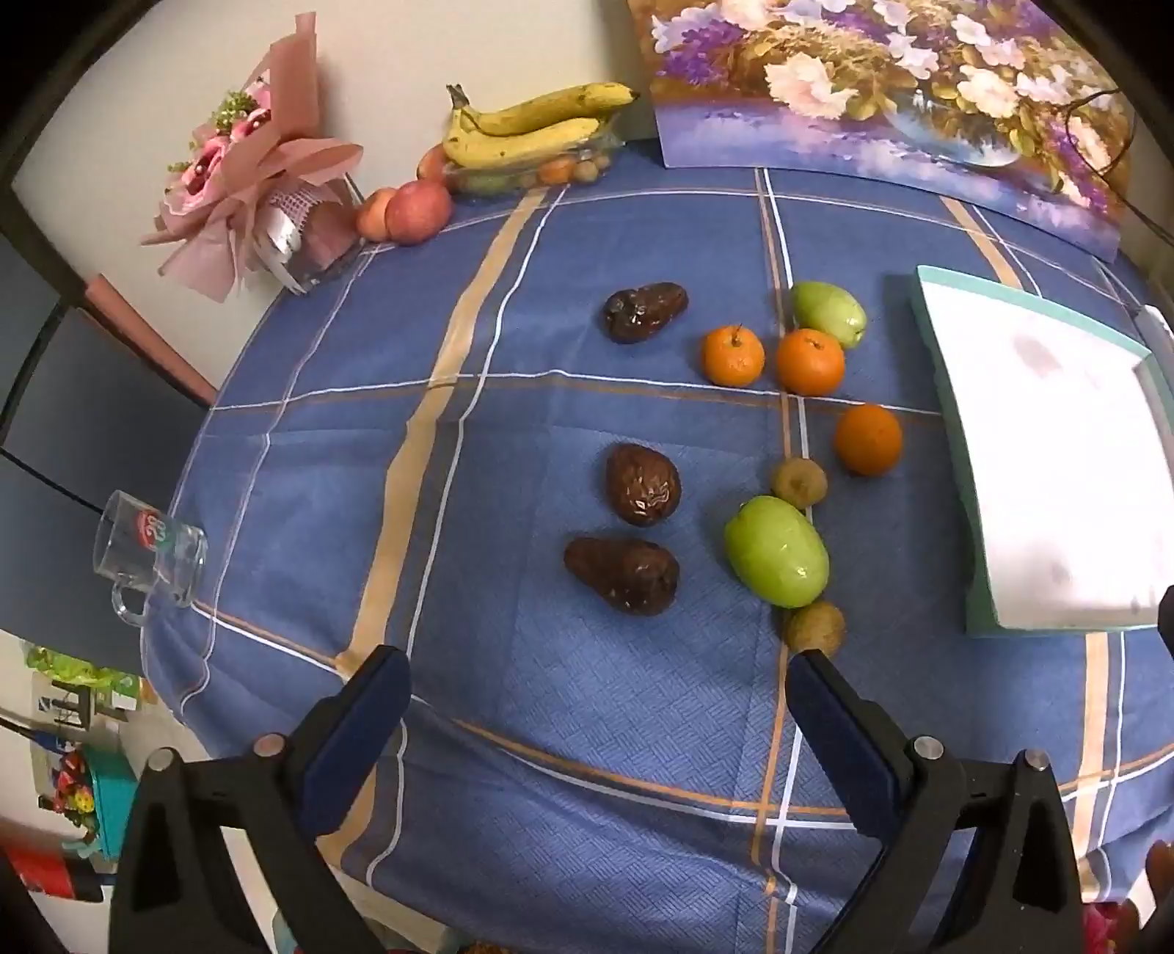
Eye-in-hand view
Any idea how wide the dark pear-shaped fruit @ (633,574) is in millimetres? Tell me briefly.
Looks like 29 mm.
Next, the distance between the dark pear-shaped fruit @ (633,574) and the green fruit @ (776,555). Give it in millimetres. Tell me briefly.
Approximately 59 mm.
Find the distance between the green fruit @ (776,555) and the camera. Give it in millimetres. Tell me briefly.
Roughly 167 mm from the viewpoint.
